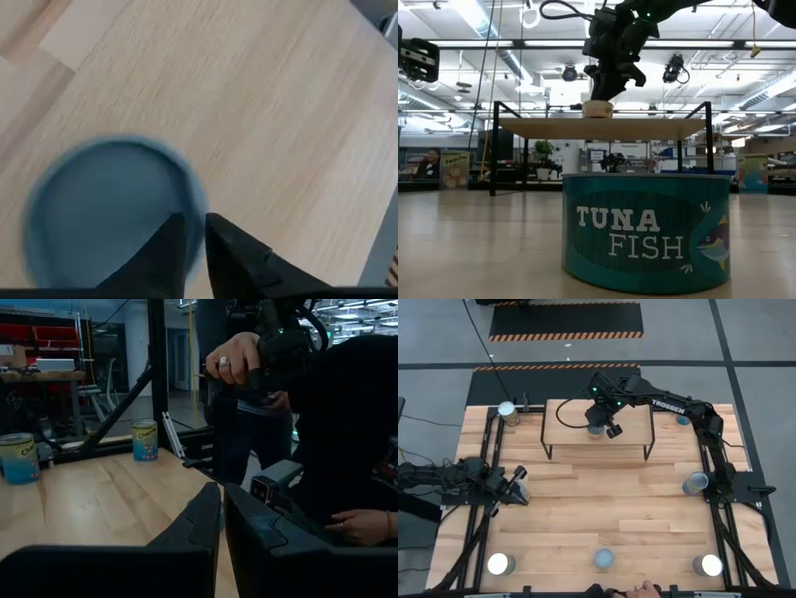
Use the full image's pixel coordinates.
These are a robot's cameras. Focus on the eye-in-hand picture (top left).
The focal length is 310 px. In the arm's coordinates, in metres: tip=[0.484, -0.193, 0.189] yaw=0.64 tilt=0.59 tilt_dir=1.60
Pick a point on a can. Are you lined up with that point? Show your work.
Can: pixel (110, 203)
Where the gripper would land: (162, 218)
Gap right in the picture ~ -0.027 m
Gap up in the picture ~ 0.007 m
Picture right, in the arm's axes = (cos(yaw), sin(yaw)) = (cos(0.64), sin(0.64)) = (0.802, 0.597)
Picture up, in the arm's axes = (-sin(yaw), cos(yaw)) = (-0.597, 0.802)
Move = gap right * picture right + gap up * picture up = -0.027 * (0.802, 0.597) + 0.007 * (-0.597, 0.802) = (-0.026, -0.011) m
Target = tip + move = (0.484, -0.193) + (-0.026, -0.011) = (0.458, -0.204) m
Distance to move = sqrt((-0.026)**2 + (-0.011)**2) = 0.028 m
Lined up (within 0.02 m)? 0.028 >= 0.02, so no
